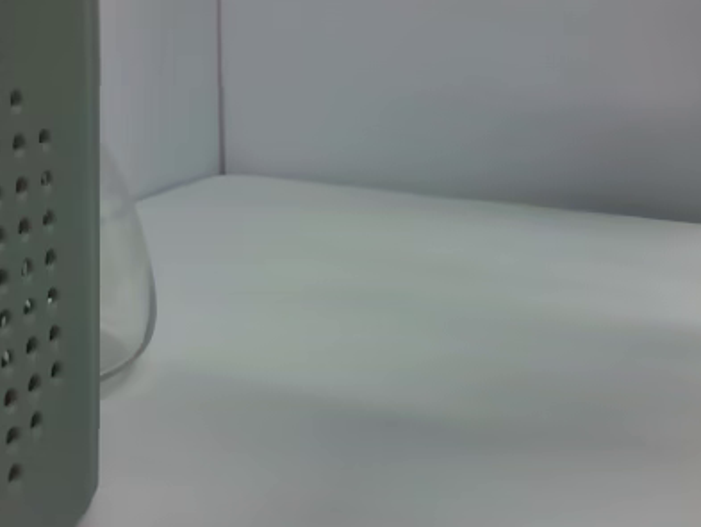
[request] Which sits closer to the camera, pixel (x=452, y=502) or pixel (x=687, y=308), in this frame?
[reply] Pixel (x=452, y=502).
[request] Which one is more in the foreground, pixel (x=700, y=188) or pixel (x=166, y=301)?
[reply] Pixel (x=166, y=301).
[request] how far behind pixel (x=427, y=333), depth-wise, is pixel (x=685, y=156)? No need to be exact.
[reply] 24 cm.
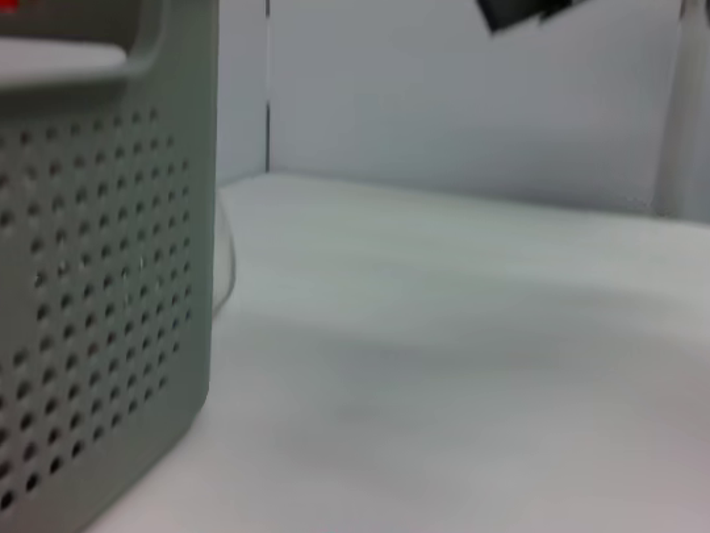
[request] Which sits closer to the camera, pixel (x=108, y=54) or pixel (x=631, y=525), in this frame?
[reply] Pixel (x=631, y=525).
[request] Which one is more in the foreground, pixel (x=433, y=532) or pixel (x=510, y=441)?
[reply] Pixel (x=433, y=532).
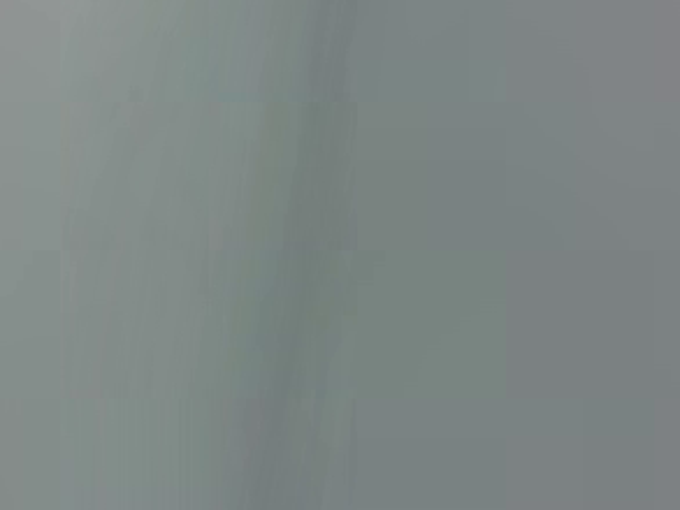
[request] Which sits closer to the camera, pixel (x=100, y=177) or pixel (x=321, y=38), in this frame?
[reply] Pixel (x=100, y=177).
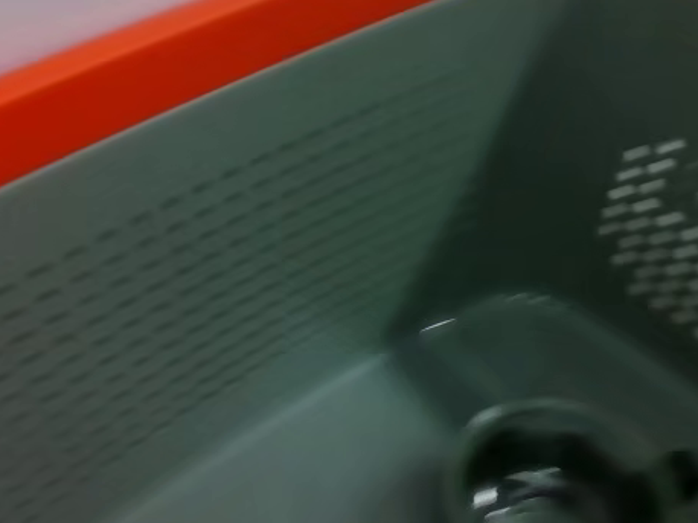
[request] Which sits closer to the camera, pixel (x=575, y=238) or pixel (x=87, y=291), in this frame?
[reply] Pixel (x=87, y=291).
